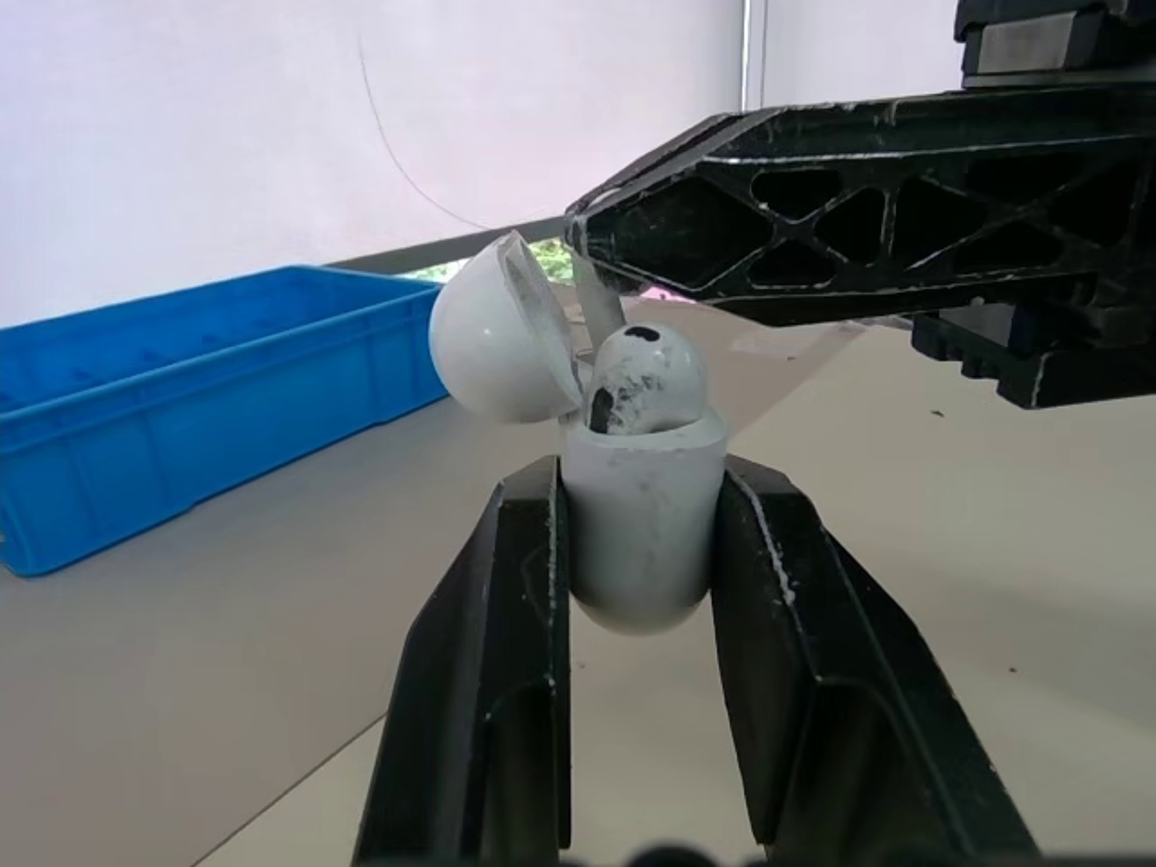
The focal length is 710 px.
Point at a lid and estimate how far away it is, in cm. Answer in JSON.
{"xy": [503, 333], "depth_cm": 7.9}
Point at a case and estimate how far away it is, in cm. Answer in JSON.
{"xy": [642, 524], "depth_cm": 7.9}
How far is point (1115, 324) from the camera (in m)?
0.088
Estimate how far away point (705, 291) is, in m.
0.081
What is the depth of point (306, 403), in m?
0.435
